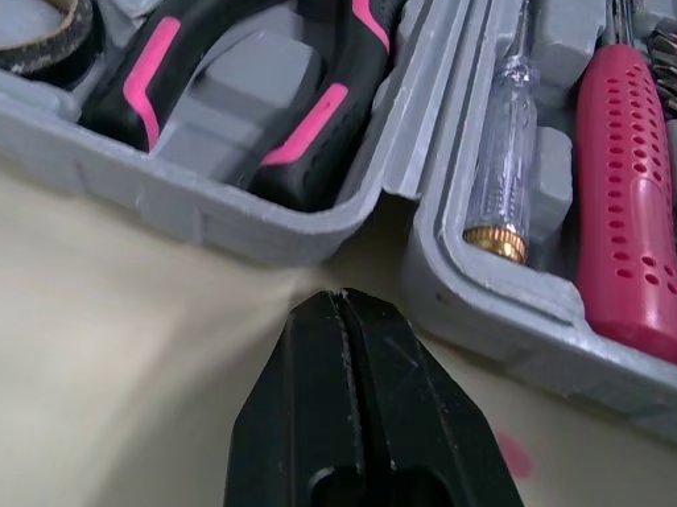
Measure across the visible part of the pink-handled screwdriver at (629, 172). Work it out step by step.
Actual size: about 2.2 cm
Edge pixels: (575, 181), (669, 166)
Size in the image = sqrt((669 - 575)^2 + (181 - 166)^2) = 95 px
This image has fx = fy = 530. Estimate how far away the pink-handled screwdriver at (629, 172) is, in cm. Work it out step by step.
Depth = focal length * actual size / size in the image = 530 * 2.2 / 95 = 12.3 cm
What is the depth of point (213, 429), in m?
0.087
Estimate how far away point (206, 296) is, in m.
0.097
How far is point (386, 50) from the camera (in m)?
0.123
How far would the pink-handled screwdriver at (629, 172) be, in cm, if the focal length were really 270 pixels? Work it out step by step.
Depth = focal length * actual size / size in the image = 270 * 2.2 / 95 = 6.3 cm
